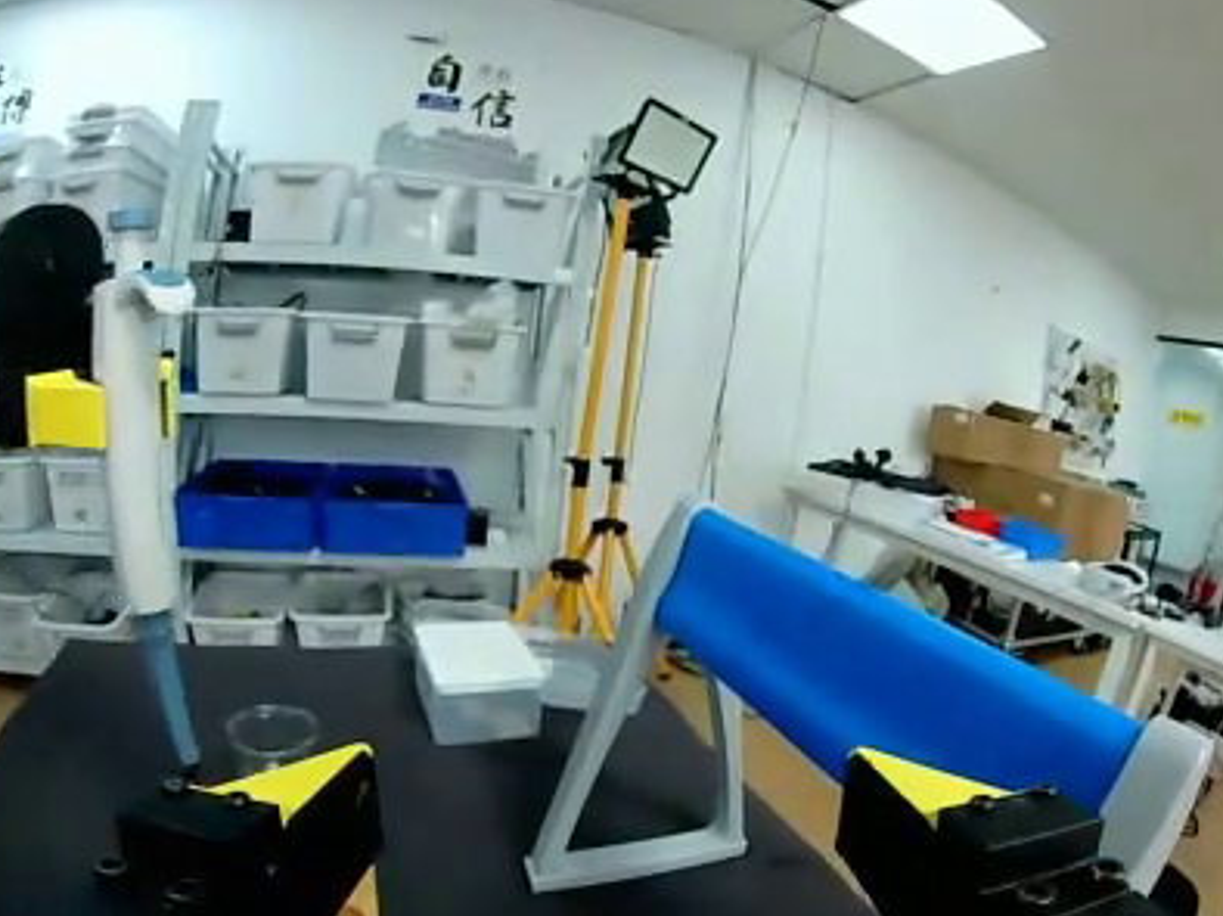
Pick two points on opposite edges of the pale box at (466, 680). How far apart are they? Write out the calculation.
Physical size: about 11.5 cm
Opposite edges: (417, 680), (544, 680)
Apparent size = 544 - 417 = 127 px
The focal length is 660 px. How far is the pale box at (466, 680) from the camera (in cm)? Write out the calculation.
Distance = focal length * physical size / apparent size = 660 * 11.5 / 127 = 59.8 cm
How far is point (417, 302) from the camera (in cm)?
200.3
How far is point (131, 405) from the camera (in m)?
0.174
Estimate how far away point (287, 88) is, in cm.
173.6
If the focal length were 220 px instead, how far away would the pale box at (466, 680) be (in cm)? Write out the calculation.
Distance = focal length * physical size / apparent size = 220 * 11.5 / 127 = 19.9 cm
